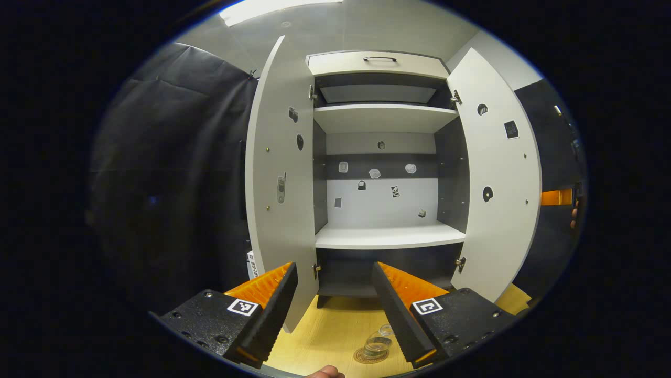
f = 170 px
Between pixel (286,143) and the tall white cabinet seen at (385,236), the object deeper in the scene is the tall white cabinet seen at (385,236).
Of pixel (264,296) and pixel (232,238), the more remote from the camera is pixel (232,238).
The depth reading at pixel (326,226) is 65.9 cm.
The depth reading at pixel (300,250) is 33.8 cm.
